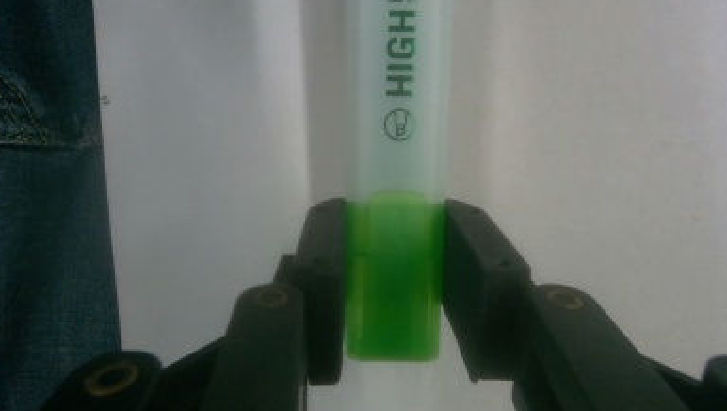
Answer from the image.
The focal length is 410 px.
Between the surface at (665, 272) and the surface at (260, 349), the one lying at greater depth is the surface at (665, 272).
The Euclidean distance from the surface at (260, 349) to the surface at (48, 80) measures 19.8 centimetres.
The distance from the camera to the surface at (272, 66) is 13.9 centimetres.
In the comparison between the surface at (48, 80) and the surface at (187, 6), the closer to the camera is the surface at (187, 6).
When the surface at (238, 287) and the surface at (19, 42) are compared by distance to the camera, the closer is the surface at (238, 287).
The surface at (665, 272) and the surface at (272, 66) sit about 15.5 centimetres from each other.
